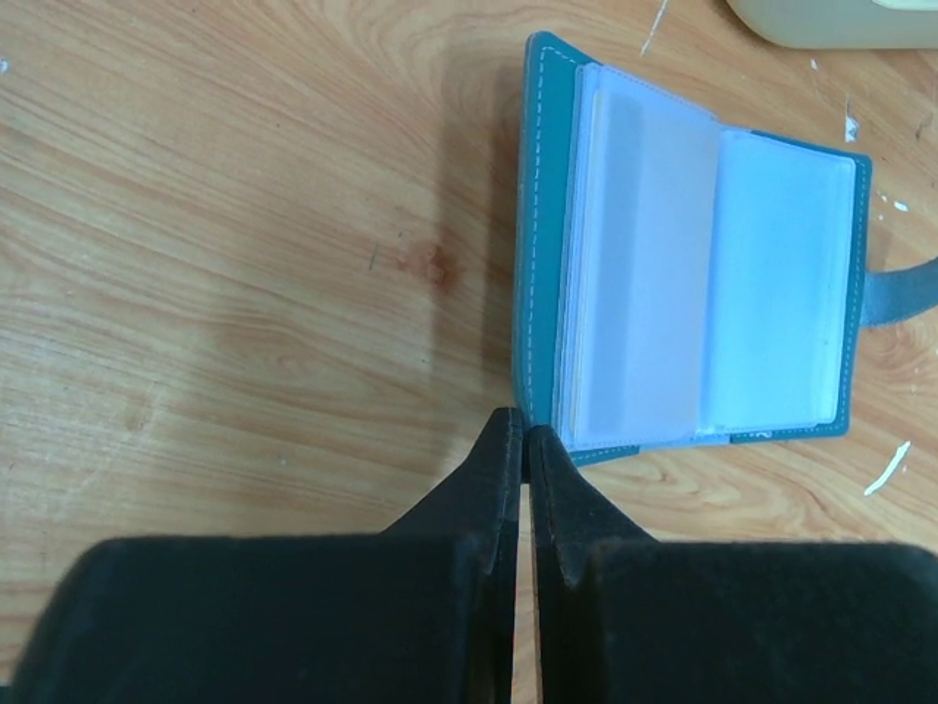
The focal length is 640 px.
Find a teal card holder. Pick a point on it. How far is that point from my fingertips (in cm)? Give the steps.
Where the fingertips would meet: pixel (531, 437), depth ≈ 14.9 cm
Teal card holder: pixel (698, 292), depth ≈ 17.3 cm
Ahead = object depth − fingertip depth = 17.3 − 14.9 = 2.4 cm
Right of the fingertips ≈ 4.5 cm
Down from the fingertips ≈ -3.6 cm
Total distance = √(ahead² + right² + down²) = √(2.4² + 4.5² + (-3.6)²) = 6.2 cm
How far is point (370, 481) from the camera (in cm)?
16.1
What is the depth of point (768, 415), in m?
0.192
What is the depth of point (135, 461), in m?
0.137
